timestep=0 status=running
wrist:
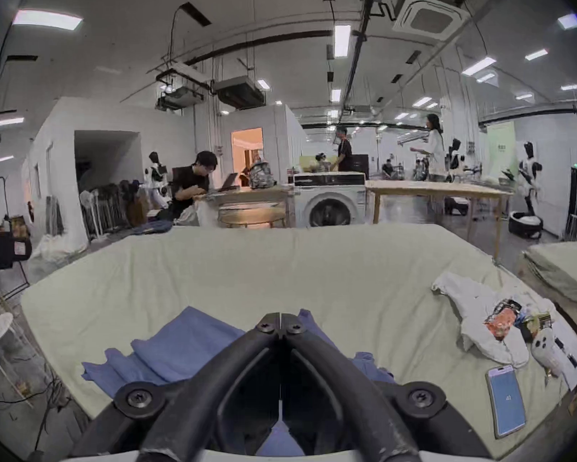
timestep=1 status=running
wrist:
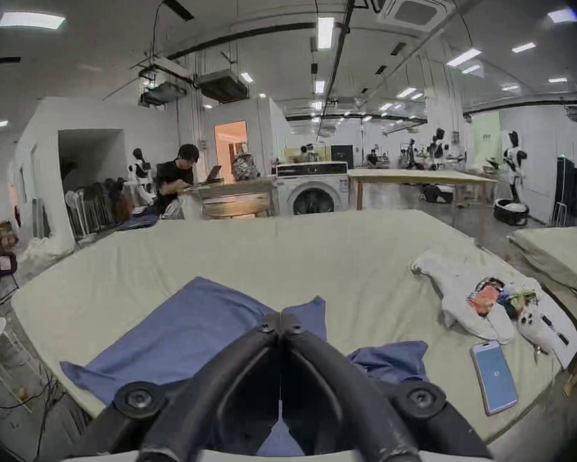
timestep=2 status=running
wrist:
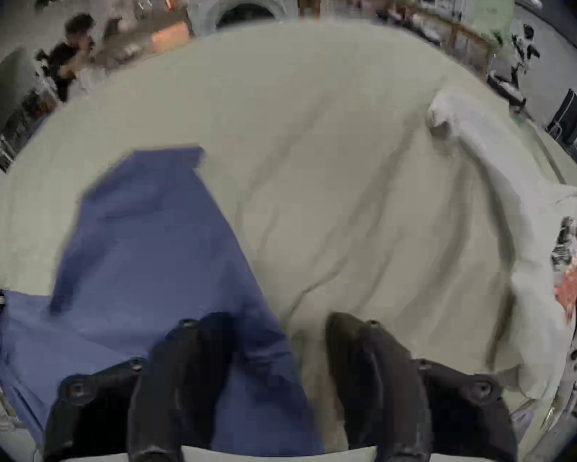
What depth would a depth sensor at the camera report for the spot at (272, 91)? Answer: 0.18 meters
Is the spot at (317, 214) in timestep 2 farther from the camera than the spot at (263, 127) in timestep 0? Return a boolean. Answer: false
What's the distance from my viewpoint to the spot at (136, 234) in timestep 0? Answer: 1.11 meters
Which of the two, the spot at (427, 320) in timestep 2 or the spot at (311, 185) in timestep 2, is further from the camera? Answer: the spot at (311, 185) in timestep 2
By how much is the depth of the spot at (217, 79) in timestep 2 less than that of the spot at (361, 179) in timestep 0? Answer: 1.33 meters
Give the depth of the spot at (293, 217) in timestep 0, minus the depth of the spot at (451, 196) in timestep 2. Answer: 1.64 meters
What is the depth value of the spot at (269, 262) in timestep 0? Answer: 0.75 meters
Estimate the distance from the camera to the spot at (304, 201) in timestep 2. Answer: 0.13 meters
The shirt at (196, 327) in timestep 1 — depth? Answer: 0.39 meters
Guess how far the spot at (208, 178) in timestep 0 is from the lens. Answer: 2.00 meters
